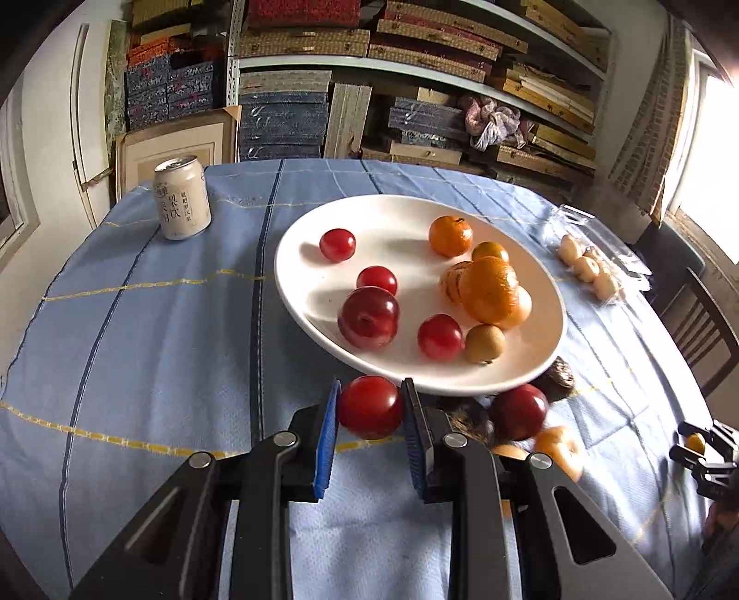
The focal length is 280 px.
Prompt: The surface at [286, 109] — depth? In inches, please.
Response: The picture puts the surface at [286, 109] at a depth of 36.8 inches.

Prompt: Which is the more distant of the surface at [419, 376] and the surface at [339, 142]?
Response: From the camera's viewpoint, the farther of the surface at [419, 376] and the surface at [339, 142] is the surface at [339, 142].

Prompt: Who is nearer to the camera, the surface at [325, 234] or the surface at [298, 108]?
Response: The nearer to the camera, of the surface at [325, 234] and the surface at [298, 108], is the surface at [325, 234].

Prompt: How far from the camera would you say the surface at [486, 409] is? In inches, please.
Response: The z-distance from the camera to the surface at [486, 409] is 6.4 inches.

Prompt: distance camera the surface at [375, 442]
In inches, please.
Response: In this image, the depth of the surface at [375, 442] is roughly 6.0 inches.

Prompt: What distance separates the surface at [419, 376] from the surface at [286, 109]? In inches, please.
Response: The distance of the surface at [419, 376] from the surface at [286, 109] is about 49.0 inches.

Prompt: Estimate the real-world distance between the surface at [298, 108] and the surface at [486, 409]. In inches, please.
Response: As the crow flies, the surface at [298, 108] to the surface at [486, 409] is 50.2 inches.

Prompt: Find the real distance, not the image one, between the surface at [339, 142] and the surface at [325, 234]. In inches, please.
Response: As the crow flies, the surface at [339, 142] to the surface at [325, 234] is 43.9 inches.

